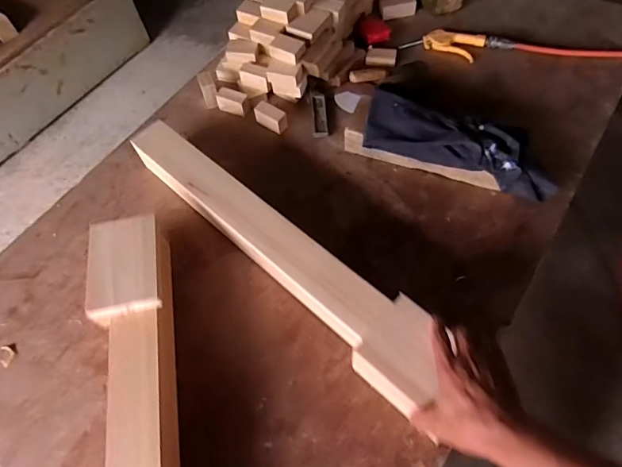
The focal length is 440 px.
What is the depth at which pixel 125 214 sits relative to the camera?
879 millimetres

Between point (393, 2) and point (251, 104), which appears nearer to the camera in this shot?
point (251, 104)

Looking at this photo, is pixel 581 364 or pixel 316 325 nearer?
pixel 316 325

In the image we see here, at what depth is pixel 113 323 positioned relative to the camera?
2.193ft

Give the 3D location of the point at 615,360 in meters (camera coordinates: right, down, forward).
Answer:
(1.020, 0.427, 1.490)

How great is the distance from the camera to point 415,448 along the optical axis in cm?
62.3

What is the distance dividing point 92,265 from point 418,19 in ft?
3.16

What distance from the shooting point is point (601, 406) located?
1.39m

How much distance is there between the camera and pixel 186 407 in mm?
688

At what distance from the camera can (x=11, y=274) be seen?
82.2cm

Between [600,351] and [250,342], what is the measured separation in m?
1.35

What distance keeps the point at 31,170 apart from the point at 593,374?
2.43 meters

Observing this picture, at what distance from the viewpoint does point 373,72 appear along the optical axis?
3.308 feet

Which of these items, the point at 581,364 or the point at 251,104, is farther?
the point at 581,364

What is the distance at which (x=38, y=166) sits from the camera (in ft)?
6.87

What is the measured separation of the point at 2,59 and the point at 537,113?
211.6 cm

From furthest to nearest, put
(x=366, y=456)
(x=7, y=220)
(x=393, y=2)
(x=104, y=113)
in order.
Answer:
(x=104, y=113) > (x=7, y=220) > (x=393, y=2) > (x=366, y=456)

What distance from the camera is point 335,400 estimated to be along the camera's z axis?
26.19 inches

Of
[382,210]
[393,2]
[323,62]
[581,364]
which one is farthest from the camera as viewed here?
[581,364]

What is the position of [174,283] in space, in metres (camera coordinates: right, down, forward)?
(-0.244, 0.090, 0.791)

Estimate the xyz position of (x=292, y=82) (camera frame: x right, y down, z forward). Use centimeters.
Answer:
(-3.9, -31.8, 93.5)

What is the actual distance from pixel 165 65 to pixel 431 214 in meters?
2.10

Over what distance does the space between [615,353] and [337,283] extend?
134.3cm
